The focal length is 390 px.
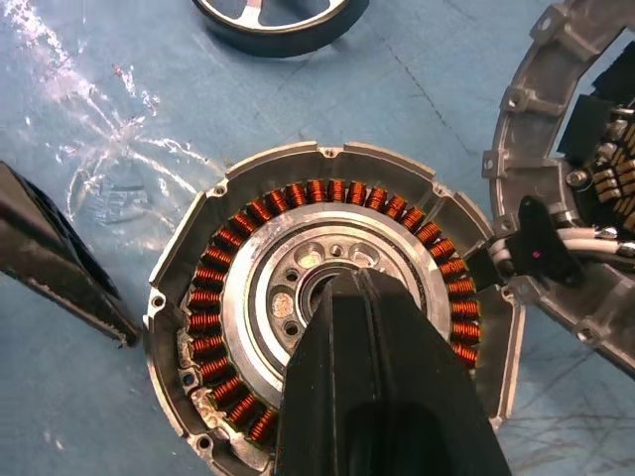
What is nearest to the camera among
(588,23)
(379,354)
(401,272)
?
(379,354)

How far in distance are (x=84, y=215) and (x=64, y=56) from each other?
0.073 metres

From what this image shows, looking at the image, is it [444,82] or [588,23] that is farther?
[444,82]

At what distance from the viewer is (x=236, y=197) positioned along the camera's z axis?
0.369 feet

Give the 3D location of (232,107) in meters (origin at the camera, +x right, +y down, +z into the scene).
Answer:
(-0.032, -0.052, 0.154)

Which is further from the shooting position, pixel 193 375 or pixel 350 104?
pixel 350 104

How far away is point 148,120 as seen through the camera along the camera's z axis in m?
0.151

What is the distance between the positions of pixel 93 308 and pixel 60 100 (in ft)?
0.363

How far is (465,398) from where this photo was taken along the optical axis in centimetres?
5.9

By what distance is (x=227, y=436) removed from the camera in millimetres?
95

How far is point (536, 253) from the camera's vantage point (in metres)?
0.095

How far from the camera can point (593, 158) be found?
0.280 feet

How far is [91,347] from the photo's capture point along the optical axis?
0.409 ft

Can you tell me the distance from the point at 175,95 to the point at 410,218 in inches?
4.16

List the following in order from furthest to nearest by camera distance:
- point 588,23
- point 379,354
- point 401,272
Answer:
point 401,272, point 588,23, point 379,354

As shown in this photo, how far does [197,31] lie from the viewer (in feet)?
0.540

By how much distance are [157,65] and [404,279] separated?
0.131 metres

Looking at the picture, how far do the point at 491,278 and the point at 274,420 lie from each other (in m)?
0.070

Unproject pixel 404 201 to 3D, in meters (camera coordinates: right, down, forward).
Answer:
(0.028, -0.012, 0.119)

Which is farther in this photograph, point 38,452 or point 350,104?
point 350,104

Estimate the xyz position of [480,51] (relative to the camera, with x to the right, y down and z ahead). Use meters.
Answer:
(0.072, -0.081, 0.166)

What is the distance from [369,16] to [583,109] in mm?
115

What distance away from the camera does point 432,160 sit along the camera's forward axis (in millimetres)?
150
